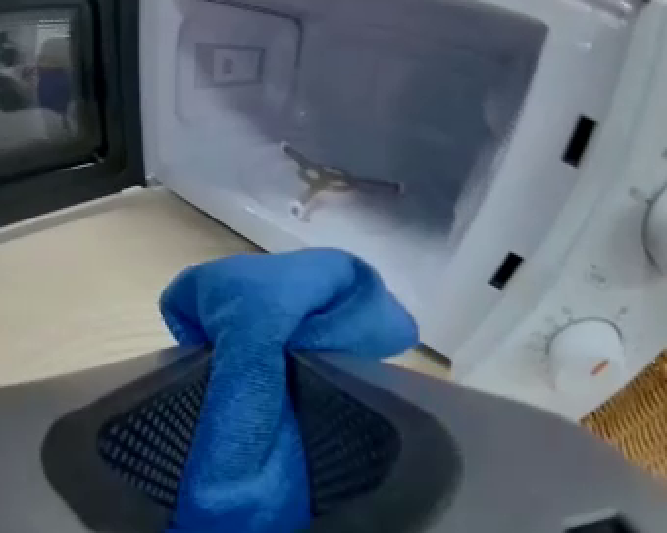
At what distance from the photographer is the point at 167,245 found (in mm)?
240

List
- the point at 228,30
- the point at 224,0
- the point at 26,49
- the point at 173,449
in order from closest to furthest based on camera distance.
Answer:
the point at 173,449 < the point at 26,49 < the point at 224,0 < the point at 228,30

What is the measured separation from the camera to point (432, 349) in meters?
0.25

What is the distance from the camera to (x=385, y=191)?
1.177ft

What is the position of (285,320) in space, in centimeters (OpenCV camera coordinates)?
(-1.6, 1.9, 10.2)

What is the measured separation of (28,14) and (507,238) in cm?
36.4

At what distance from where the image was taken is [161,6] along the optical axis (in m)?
0.16

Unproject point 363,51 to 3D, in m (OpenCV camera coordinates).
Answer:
(0.056, -0.282, 0.341)

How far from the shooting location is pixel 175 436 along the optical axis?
0.08m

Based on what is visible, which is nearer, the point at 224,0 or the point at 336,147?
the point at 224,0

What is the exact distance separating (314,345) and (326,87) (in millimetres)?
404

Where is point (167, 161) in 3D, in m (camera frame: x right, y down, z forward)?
(-0.171, -0.106, 0.262)

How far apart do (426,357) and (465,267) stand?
0.09 meters

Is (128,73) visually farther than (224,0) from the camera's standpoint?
No

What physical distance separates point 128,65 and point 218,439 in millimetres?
287

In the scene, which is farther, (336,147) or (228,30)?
(336,147)

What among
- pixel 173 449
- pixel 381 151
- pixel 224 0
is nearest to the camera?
pixel 173 449

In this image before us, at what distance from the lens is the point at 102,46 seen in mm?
151

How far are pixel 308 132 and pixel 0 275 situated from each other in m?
0.42

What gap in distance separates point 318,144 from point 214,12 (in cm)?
22.6

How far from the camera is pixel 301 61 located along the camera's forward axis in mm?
381

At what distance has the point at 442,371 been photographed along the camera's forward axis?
0.778ft

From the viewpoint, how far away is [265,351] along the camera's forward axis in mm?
97
